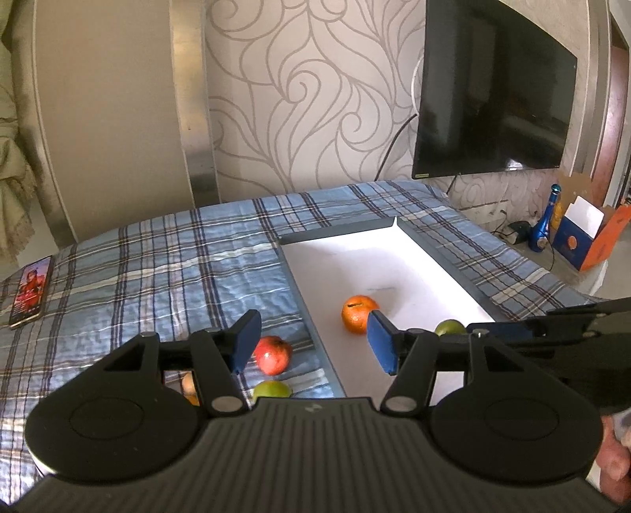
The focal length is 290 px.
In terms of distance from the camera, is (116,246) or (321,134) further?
(321,134)

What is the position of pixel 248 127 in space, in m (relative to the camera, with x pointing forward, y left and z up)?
(0.557, 0.134, 0.245)

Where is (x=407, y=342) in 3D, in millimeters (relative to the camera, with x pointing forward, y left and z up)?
(102, -35, -35)

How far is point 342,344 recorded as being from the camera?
27.1 centimetres

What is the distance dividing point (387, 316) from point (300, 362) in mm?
105

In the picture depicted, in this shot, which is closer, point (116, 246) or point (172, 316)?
point (172, 316)

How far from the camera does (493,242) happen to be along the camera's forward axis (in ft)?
1.39

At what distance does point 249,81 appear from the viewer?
1.648 feet

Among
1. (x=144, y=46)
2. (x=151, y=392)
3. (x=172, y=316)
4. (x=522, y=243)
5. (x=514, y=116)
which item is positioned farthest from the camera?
(x=522, y=243)

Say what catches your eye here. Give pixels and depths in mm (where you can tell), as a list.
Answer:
- blue bottle (546, 221): 965 mm
- red fruit (273, 354): 234 mm
- TV (493, 90): 613 mm
- phone (31, 290)
- green fruit (449, 328)
- orange-yellow fruit (189, 388)

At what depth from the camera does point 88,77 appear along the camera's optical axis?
333 mm

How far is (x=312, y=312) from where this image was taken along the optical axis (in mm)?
305

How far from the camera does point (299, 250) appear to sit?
0.37 meters

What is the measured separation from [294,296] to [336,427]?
25.9 cm

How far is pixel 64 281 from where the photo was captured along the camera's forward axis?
333mm

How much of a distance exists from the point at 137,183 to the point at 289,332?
419mm

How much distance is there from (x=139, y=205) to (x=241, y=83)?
0.31 meters

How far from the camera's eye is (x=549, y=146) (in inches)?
33.50
